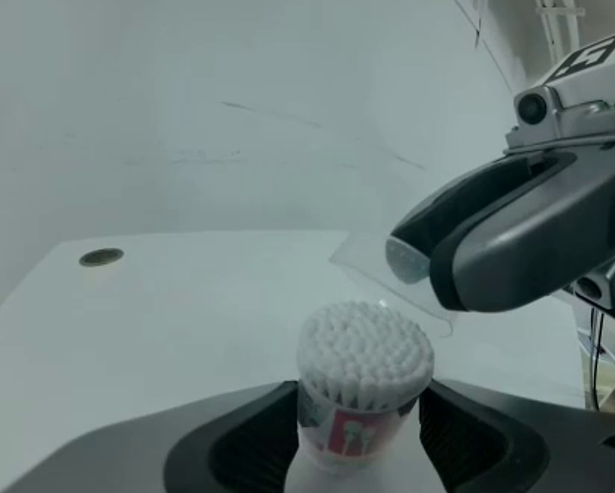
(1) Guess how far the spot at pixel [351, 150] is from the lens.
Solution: roughly 79.9 centimeters
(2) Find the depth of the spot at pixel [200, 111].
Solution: roughly 55.3 centimeters
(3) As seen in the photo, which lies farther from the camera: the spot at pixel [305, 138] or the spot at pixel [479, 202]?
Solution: the spot at pixel [305, 138]
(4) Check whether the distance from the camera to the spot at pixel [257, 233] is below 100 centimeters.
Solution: yes
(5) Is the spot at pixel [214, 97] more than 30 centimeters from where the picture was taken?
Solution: yes
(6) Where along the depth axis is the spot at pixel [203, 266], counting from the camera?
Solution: roughly 31.0 centimeters
